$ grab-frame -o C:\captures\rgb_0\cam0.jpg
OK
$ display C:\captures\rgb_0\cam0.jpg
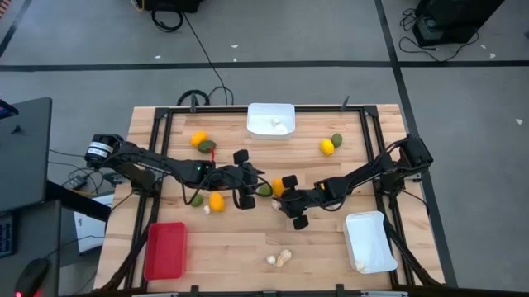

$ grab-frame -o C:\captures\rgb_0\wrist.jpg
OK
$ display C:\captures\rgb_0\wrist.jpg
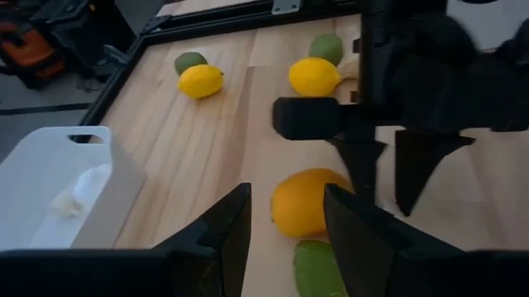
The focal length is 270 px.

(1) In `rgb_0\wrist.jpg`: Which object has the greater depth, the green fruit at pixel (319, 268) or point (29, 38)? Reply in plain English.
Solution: point (29, 38)
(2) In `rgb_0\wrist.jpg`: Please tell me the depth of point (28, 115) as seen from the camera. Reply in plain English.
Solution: I'd say 209.9cm.
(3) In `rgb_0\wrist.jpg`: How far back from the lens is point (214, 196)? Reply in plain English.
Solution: It's about 31.4cm away.
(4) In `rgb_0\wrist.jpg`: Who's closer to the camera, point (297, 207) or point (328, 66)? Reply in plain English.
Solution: That's point (297, 207).
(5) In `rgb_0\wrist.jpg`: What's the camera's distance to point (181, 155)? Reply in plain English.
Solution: 36.5cm.
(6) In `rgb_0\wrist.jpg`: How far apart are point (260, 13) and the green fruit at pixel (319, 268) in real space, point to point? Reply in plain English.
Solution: It's about 46.4cm.
